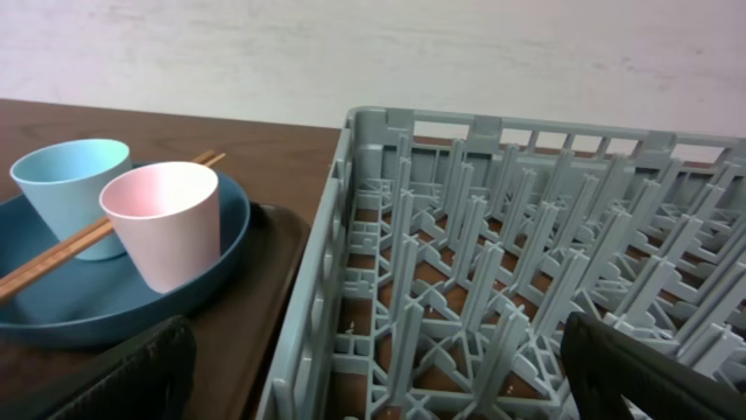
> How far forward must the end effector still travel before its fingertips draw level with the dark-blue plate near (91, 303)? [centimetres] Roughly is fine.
15
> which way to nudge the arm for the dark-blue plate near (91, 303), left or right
left
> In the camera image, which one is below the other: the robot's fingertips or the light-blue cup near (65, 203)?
The robot's fingertips.
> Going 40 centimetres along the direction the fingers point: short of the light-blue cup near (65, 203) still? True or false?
False.
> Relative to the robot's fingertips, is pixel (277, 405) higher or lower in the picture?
Lower.
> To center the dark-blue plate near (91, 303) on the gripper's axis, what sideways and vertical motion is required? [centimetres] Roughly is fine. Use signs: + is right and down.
-21, 11
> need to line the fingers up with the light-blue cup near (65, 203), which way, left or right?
left
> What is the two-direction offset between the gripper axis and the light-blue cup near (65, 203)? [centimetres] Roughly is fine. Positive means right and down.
-22, 4
